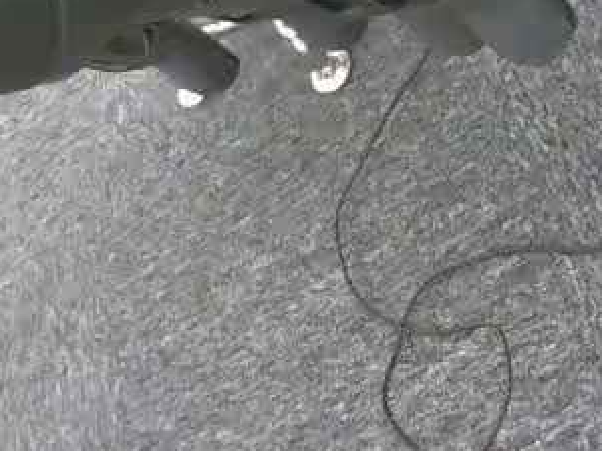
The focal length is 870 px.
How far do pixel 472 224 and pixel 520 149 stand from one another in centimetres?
7.4

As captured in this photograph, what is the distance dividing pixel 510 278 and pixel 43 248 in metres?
0.648

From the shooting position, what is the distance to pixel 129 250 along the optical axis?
100.3 centimetres

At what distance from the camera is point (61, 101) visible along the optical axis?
3.922 feet

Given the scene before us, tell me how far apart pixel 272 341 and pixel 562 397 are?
297 mm

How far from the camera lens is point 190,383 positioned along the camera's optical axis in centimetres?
87.2

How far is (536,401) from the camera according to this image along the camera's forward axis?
0.635 metres

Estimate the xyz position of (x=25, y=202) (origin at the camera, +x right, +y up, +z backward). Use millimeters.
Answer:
(-363, 28, -1171)

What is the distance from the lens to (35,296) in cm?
108.3

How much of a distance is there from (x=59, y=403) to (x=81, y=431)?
0.057m

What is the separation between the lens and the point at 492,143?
75.0cm

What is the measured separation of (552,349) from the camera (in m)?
0.644

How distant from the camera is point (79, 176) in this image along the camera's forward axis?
3.650 feet

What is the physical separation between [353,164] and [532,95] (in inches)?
7.25

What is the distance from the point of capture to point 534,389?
641 mm

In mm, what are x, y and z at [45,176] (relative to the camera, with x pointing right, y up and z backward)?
(-332, 61, -1159)

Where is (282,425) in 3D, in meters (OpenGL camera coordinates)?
(-0.016, -0.184, -0.778)

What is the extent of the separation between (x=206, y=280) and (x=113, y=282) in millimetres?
148
